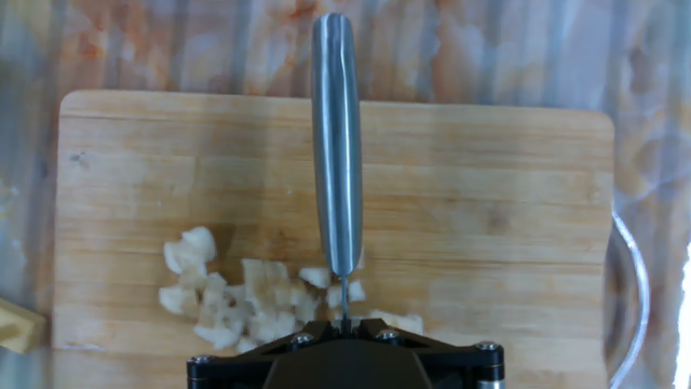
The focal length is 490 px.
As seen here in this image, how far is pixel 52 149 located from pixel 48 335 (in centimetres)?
12.0

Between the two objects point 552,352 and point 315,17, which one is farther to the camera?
point 315,17

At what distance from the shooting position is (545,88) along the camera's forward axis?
1.034 ft

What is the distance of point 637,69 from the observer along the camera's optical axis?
315mm

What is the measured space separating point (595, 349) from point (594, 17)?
8.24 inches

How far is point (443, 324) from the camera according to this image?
29.7 cm

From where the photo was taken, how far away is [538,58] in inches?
12.43

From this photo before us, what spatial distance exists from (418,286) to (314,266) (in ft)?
0.21

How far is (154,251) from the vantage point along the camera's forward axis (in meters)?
0.30

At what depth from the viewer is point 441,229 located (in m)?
0.30

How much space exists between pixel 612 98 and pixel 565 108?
0.03 meters

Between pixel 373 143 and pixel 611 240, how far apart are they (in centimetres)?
16.3

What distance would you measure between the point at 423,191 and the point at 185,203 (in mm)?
146

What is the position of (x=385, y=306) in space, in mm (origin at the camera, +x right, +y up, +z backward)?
(22, -64, -297)

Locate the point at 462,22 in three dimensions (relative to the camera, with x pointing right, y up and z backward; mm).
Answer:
(73, 116, -317)

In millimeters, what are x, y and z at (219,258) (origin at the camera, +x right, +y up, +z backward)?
(-79, -35, -298)

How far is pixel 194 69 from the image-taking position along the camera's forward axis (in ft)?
1.04

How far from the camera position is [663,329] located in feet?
1.02

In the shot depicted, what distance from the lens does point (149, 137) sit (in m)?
0.30
